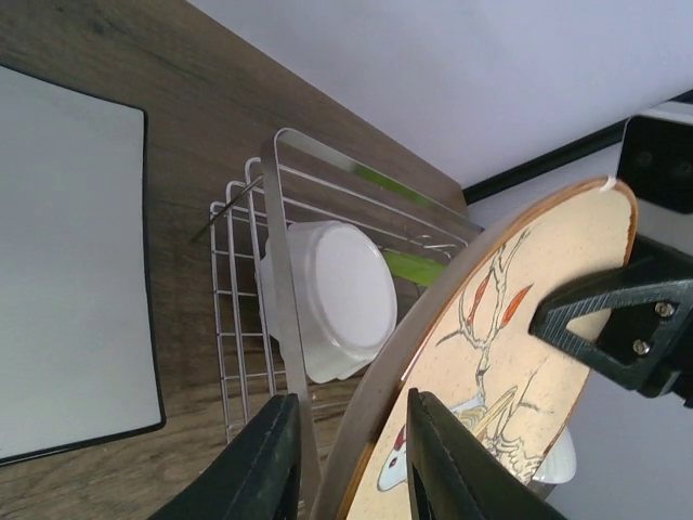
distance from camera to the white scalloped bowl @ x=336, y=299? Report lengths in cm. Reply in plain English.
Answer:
Its depth is about 32.5 centimetres.
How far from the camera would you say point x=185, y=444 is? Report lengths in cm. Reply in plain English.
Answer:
Roughly 27.0 centimetres from the viewpoint.
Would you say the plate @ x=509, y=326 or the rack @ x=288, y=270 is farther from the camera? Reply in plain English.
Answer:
Farther: the rack
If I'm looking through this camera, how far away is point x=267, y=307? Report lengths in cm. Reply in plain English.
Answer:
I'd estimate 32.5 centimetres.
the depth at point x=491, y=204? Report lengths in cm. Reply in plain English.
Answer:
Its depth is about 92.5 centimetres.
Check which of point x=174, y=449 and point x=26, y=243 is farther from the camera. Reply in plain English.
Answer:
I think point x=174, y=449.
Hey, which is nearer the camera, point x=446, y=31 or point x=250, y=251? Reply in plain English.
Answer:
Point x=250, y=251, I think.
